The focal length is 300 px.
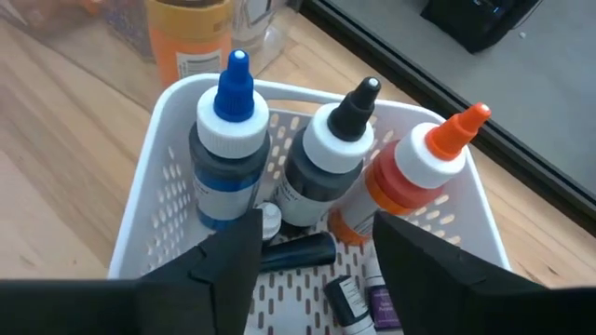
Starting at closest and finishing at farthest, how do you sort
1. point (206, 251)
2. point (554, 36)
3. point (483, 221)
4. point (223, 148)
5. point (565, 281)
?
point (206, 251)
point (223, 148)
point (483, 221)
point (565, 281)
point (554, 36)

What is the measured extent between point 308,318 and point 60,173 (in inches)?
6.86

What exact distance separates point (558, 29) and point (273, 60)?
3120 millimetres

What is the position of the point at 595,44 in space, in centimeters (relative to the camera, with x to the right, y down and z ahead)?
(236.1, -98.6, 237.2)

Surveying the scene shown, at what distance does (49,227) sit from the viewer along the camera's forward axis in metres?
0.168

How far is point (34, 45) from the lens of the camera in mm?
223

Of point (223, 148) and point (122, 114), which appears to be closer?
point (223, 148)

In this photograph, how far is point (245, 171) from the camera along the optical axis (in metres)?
0.126

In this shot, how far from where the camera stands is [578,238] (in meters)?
0.258

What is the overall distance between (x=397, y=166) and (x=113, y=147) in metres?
0.179

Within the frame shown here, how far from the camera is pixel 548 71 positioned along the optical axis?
203.8cm

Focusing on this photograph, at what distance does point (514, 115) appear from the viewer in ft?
5.651

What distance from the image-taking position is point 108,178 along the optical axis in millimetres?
189

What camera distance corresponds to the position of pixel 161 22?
0.518ft

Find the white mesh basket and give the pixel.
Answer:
(177, 112)

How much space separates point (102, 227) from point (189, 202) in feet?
0.166

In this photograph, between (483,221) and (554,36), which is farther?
(554,36)

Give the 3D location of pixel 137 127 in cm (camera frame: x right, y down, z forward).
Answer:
(-11.1, -2.9, 21.1)
